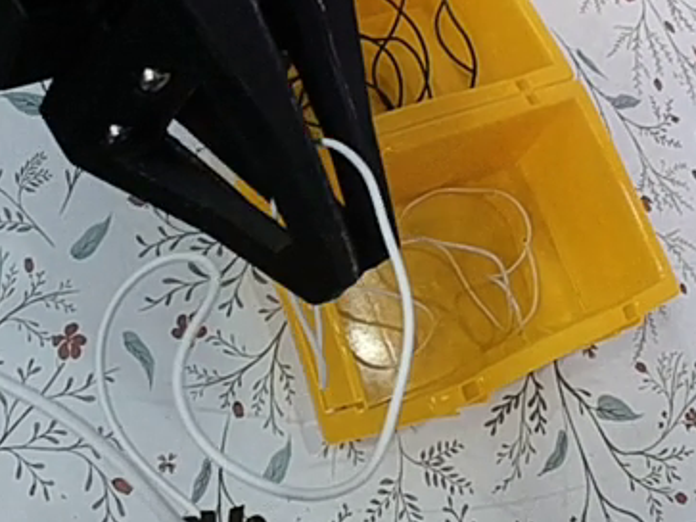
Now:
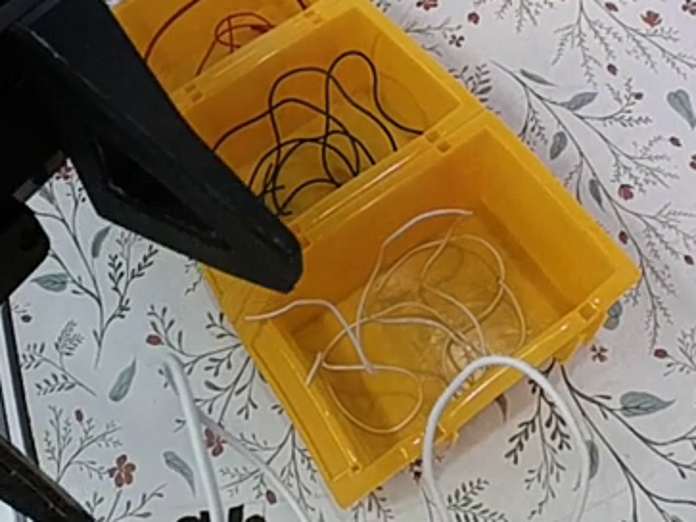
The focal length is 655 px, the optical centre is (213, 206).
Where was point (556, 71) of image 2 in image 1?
[609, 65]
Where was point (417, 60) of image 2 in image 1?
[517, 2]
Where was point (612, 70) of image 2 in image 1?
[658, 85]
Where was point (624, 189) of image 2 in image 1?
[644, 200]
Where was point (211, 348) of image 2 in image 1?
hidden
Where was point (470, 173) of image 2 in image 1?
[534, 133]
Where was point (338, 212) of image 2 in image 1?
[415, 126]
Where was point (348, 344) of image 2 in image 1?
hidden
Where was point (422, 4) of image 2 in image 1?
out of view
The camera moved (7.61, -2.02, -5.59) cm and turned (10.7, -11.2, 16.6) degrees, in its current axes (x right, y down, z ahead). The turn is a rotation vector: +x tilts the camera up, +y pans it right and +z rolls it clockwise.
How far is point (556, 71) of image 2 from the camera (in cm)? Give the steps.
Match in image 1: (609, 65)
Lens distortion: too large to triangulate
Estimated depth ≈ 40.3 cm
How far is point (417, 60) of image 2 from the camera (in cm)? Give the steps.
Match in image 1: (517, 2)
Lens distortion: too large to triangulate
Estimated depth ≈ 35.2 cm
